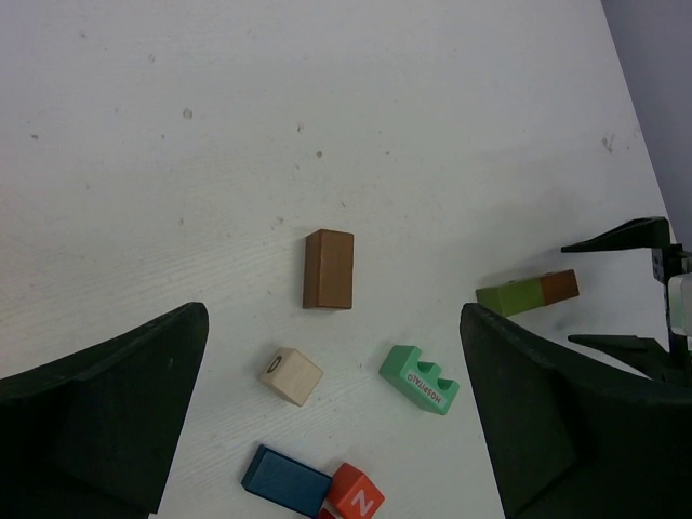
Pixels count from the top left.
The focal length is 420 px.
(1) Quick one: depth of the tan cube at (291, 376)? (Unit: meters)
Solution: about 0.299 m
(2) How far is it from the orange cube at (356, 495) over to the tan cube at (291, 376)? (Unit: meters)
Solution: about 0.100 m
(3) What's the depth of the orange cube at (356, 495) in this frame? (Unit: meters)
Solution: about 0.304 m
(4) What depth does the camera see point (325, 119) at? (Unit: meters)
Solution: about 0.373 m
